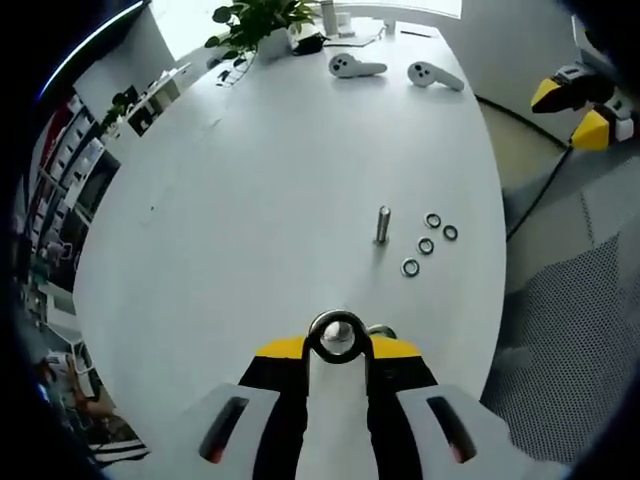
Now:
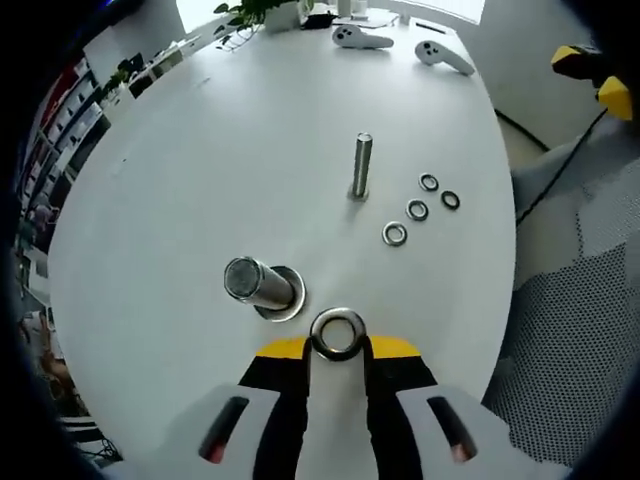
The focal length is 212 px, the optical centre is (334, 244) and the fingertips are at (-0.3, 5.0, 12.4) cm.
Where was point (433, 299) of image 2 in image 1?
[441, 312]
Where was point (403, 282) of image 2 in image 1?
[418, 303]
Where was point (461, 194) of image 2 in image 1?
[458, 225]
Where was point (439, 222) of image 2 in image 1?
[443, 253]
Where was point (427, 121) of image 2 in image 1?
[427, 155]
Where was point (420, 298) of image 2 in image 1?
[431, 313]
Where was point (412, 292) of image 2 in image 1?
[425, 309]
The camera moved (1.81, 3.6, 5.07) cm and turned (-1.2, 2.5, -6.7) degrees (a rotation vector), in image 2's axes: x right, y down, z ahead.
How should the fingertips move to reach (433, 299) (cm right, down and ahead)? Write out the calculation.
Match in image 1: (441, 312)
Lens distortion: too large to triangulate
Estimated depth ≈ 13.8 cm
Right of the camera ≈ 7.2 cm
Down from the camera ≈ 4.0 cm
Offset = (right, down, depth) - fingertips = (7.2, 4.0, 13.8) - (-0.3, 5.0, 12.4) = (7.5, -1.0, 1.4) cm
Between the fingers? no
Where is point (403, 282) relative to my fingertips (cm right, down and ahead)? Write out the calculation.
Match in image 1: (418, 303)
Lens distortion: too large to triangulate
Estimated depth ≈ 14.3 cm
Right of the camera ≈ 4.9 cm
Down from the camera ≈ 2.7 cm
Offset = (right, down, depth) - fingertips = (4.9, 2.7, 14.3) - (-0.3, 5.0, 12.4) = (5.2, -2.3, 1.9) cm
Between the fingers? no
